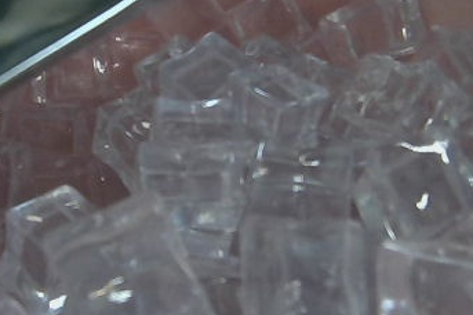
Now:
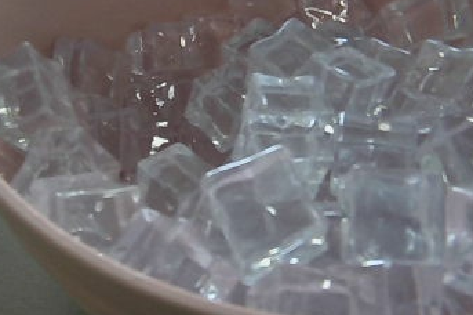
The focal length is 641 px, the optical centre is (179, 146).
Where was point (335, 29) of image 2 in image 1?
[267, 45]
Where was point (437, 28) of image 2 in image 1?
[383, 41]
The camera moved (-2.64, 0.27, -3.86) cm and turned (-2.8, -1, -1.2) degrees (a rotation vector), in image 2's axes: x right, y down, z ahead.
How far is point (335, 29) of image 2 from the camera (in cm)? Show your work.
In image 1: (267, 45)
Lens distortion: small
With the camera's turn undone = (267, 45) rotated by (2.8, 1, 1.2) degrees = (282, 14)
Shift in x = 282 - 335 = -53 px
Pixels from centre = 282 - 179 = 103 px
Depth = (focal length * move right - pixels from centre * move ahead) / shift = (641 * (-2.64) - 103 * (-3.86)) / (-53) = (-1692.24 - (-397.58)) / (-53) = -1294.66 / (-53) = 24.4 cm
